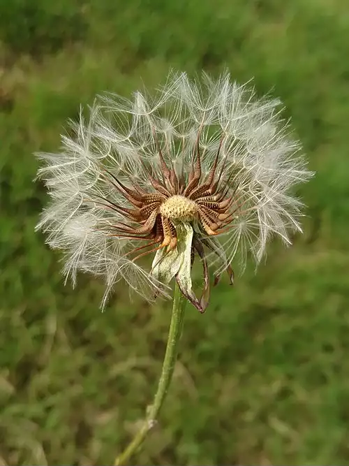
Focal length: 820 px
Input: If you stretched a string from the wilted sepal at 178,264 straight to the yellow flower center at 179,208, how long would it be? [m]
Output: 0.010 meters.
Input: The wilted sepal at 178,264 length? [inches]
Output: 0.6 inches.
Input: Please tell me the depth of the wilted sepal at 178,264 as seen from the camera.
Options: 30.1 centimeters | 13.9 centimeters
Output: 13.9 centimeters
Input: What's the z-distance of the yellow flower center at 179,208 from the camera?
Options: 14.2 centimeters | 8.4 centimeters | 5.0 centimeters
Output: 14.2 centimeters
